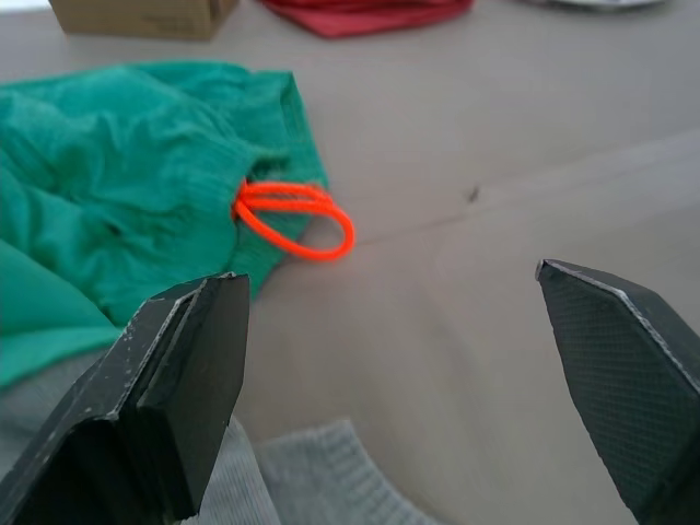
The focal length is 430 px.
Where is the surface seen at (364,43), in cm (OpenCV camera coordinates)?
(1.2, -20.1, 39.7)

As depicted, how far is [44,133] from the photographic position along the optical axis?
0.207 m

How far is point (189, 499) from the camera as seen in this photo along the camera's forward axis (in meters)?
0.063

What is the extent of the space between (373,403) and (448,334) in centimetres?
4.7

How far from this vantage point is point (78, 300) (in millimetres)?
148

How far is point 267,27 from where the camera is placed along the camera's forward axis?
0.426m

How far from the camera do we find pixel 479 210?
245 mm

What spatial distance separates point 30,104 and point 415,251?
0.689ft

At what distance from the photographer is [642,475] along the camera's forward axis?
0.212ft

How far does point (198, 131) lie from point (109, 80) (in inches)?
2.62

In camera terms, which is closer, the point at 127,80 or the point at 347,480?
the point at 347,480

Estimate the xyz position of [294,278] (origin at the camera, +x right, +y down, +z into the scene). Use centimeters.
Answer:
(-2.8, 0.9, 21.6)

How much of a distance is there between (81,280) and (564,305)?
17.6 cm

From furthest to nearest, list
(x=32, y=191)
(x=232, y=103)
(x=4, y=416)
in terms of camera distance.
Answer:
(x=232, y=103)
(x=32, y=191)
(x=4, y=416)

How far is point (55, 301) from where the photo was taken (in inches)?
5.59

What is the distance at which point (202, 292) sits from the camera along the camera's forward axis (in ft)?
0.244

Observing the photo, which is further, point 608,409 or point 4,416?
point 4,416

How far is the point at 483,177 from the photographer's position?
0.865 ft

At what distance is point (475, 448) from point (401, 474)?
28 mm

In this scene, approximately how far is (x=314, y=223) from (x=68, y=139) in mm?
127

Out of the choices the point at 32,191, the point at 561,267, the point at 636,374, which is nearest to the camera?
the point at 636,374

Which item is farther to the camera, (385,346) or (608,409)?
(385,346)

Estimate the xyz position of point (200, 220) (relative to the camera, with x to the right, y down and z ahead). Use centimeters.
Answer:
(-7.1, -1.9, 20.3)
